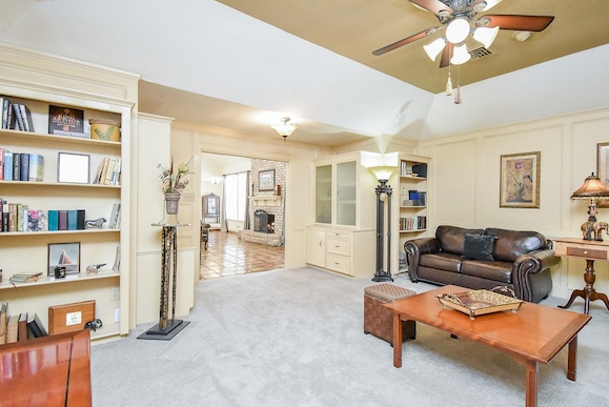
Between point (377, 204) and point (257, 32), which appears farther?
point (377, 204)

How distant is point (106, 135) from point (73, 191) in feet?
2.03

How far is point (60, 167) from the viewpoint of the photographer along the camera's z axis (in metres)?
2.67

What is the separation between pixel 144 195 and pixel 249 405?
226 centimetres

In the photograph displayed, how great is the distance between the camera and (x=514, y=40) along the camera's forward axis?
3268mm

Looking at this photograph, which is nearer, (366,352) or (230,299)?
(366,352)

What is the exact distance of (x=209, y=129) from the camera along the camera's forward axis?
4.99 metres

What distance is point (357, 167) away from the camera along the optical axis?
5261 millimetres

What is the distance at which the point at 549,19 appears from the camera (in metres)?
2.03

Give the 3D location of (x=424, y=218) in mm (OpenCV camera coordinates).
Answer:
(2310, 289, 5827)

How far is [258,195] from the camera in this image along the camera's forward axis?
10012mm

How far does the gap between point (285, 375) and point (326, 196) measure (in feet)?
12.9

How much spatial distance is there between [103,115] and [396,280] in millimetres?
4518

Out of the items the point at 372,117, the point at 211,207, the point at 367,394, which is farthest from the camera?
the point at 211,207

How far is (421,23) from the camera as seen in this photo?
117 inches

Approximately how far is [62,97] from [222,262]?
451 centimetres

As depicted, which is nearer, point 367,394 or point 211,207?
point 367,394

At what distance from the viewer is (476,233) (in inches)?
185

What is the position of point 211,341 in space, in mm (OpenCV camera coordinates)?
(-839, 1253, 2747)

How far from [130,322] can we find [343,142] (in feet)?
15.1

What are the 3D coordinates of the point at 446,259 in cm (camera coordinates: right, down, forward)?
(212, 83, 449)

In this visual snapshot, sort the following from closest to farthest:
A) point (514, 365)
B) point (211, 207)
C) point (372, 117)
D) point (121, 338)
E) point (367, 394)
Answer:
point (367, 394)
point (514, 365)
point (121, 338)
point (372, 117)
point (211, 207)

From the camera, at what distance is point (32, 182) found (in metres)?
2.40
